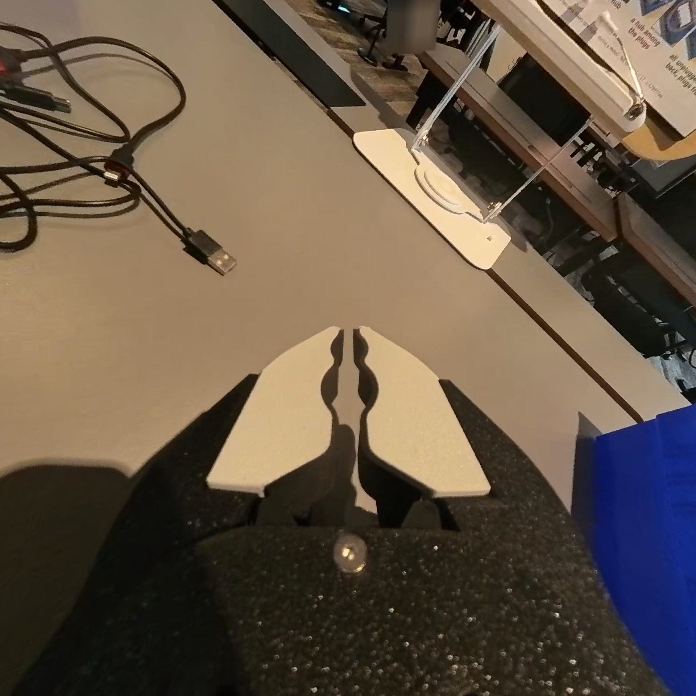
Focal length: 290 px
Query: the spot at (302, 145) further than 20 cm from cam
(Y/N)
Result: Y
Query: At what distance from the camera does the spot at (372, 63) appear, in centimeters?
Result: around 319.2 cm
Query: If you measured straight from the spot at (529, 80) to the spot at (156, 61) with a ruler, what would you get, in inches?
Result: around 113.8 in
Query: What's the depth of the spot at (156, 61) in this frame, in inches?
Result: around 9.3 in
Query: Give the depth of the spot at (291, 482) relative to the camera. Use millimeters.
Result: around 66 mm
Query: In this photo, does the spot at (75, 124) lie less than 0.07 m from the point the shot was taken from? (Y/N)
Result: N
